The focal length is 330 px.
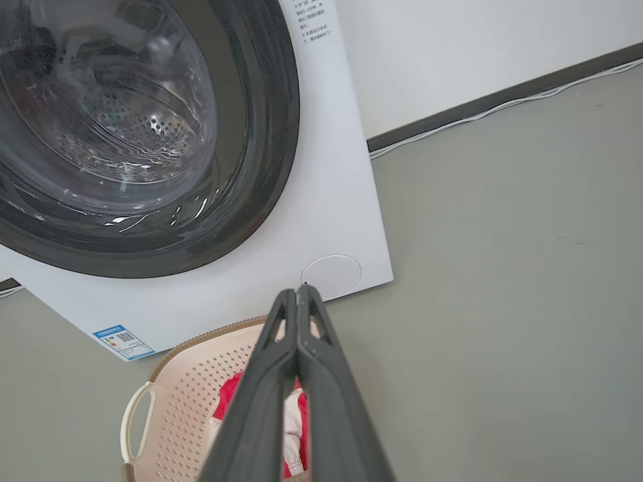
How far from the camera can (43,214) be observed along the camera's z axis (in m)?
0.432

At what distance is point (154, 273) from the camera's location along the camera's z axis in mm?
501

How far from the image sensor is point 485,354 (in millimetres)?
502

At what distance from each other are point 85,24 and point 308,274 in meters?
0.456

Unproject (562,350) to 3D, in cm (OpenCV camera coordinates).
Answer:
(33.7, 15.4, 47.4)

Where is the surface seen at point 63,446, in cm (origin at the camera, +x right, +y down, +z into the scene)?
(-52.9, 42.0, 59.4)

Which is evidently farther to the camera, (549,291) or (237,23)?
(549,291)

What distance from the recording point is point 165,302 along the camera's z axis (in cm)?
58.5

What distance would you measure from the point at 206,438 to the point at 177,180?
16.09 inches

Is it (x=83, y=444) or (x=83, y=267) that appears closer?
(x=83, y=267)

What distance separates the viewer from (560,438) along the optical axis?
15.62 inches

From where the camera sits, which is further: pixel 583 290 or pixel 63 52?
pixel 583 290

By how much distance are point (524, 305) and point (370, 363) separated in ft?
0.859

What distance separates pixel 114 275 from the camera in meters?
0.493

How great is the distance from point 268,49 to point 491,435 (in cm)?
53.2

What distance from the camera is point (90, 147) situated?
434 millimetres

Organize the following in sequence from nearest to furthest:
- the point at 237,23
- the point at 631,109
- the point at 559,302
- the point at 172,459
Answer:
the point at 237,23 < the point at 172,459 < the point at 559,302 < the point at 631,109

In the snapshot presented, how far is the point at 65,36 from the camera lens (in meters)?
0.357

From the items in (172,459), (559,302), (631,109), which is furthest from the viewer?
(631,109)

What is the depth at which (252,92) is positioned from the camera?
0.386m

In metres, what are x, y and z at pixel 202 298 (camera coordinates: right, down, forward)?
(-0.220, 0.108, 0.595)

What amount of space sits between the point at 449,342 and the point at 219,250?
39.1 centimetres

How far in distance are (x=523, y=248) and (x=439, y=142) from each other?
1.552 ft
